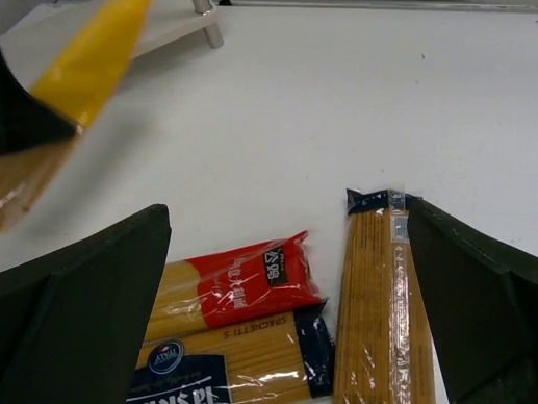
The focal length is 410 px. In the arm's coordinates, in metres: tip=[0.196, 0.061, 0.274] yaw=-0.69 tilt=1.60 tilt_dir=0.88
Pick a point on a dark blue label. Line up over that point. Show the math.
Dark blue label: at (198, 378)
Where the gripper would land: (344, 374)
Offset right in the picture: about -0.118 m
Offset up in the picture: about 0.002 m
Picture right, in the arm's axes = (cos(yaw), sin(yaw)) = (cos(-0.69), sin(-0.69)) = (0.771, -0.637)
Picture up, in the arm's axes = (-sin(yaw), cos(yaw)) = (0.637, 0.771)
Move = offset right * picture right + offset up * picture up = -0.118 * (0.771, -0.637) + 0.002 * (0.637, 0.771) = (-0.090, 0.077) m
New position = tip + move = (0.196, 0.061) + (-0.090, 0.077) = (0.106, 0.138) m
Distance to move = sqrt((-0.090)^2 + 0.077^2) = 0.118 m
Lined up to begin with (within 0.02 m)? 0.118 >= 0.02, so no
